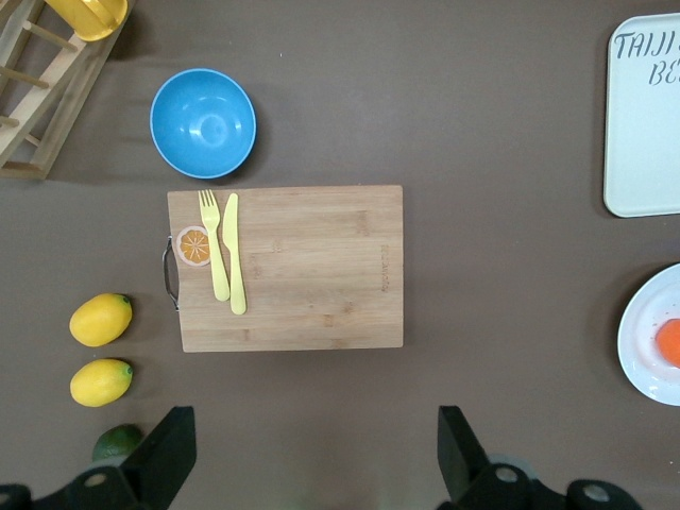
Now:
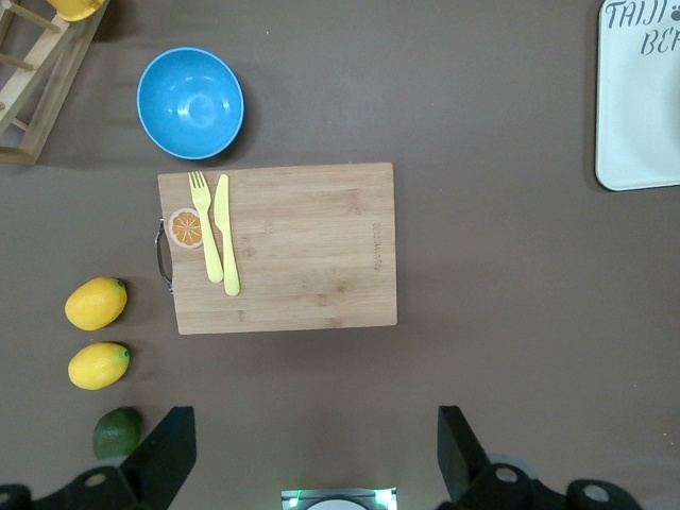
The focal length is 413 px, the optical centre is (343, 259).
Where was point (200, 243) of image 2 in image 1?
[207, 261]
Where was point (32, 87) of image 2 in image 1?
[47, 104]
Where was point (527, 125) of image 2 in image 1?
[536, 151]
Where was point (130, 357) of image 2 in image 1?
[133, 374]
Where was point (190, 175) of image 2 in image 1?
[200, 194]
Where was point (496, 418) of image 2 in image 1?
[501, 442]
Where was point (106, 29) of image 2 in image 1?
[122, 48]
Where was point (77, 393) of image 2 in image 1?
[78, 410]
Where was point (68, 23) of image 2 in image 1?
[85, 43]
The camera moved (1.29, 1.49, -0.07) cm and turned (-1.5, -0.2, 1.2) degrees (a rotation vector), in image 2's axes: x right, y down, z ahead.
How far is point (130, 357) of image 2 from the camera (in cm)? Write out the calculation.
Match in image 1: (133, 374)
Lens distortion: small
Without the rotation = (133, 374) rotated by (1.5, 0.2, -1.2) degrees = (139, 367)
Parallax in y = 367 - 357 = 10 px
Pixels from centre = 367 - 259 = 108 px
Depth = (focal length * move down - pixels from centre * move ahead) / parallax = (413 * 1.49 - 108 * (-0.07)) / 10 = (615.37 - (-7.56)) / 10 = 622.93 / 10 = 62.3 cm
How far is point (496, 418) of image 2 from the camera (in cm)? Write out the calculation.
Match in image 1: (501, 442)
Lens distortion: small
Without the rotation = (501, 442) rotated by (1.5, 0.2, -1.2) degrees = (505, 426)
Parallax in x = 505 - 496 = 9 px, too small to triangulate
Depth by eye: about 66.0 cm
